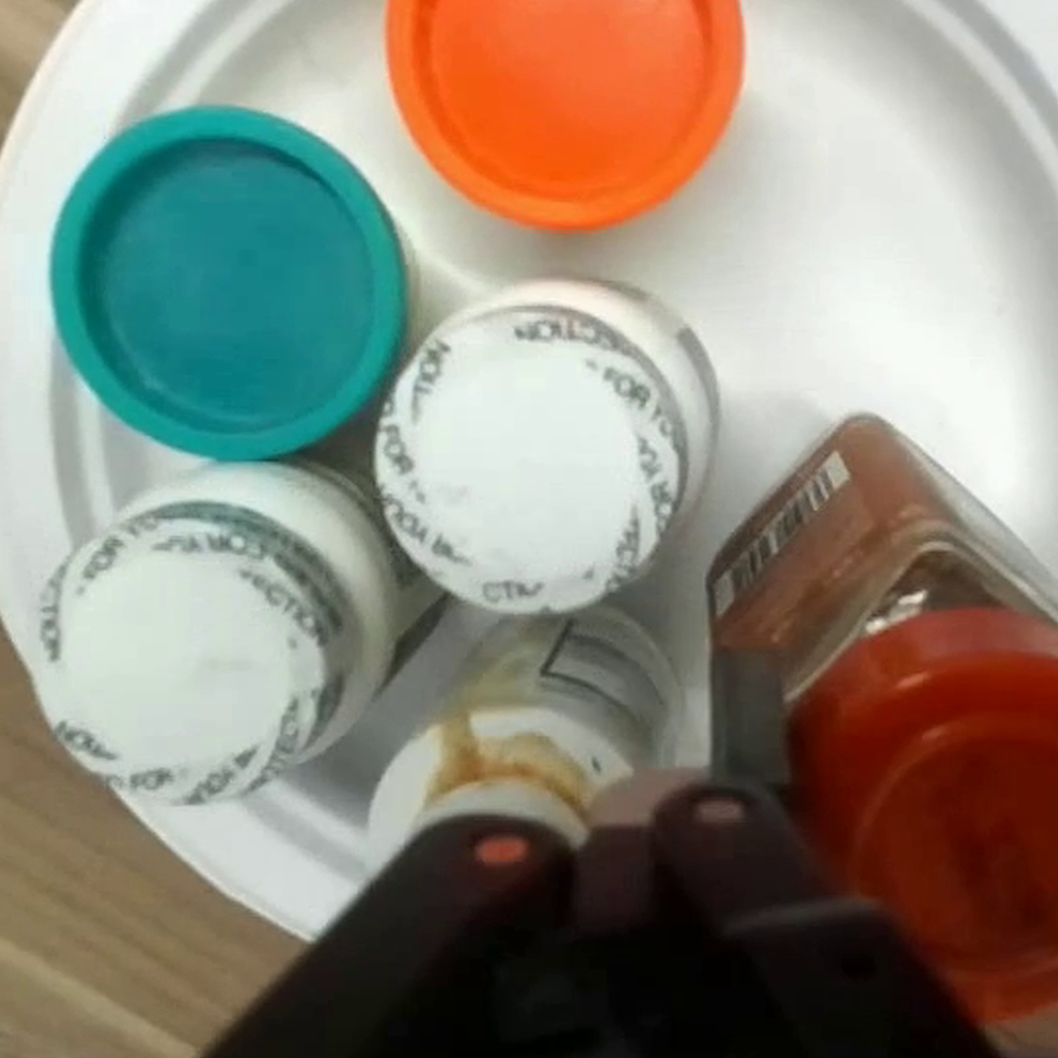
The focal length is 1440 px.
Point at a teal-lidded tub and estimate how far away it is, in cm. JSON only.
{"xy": [228, 283], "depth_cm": 21.0}
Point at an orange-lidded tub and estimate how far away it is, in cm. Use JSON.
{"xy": [568, 38], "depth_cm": 20.0}
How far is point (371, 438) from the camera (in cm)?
23.4
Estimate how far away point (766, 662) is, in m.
0.157
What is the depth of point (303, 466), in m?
0.219
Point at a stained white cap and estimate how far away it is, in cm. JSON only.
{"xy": [536, 719], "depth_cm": 20.2}
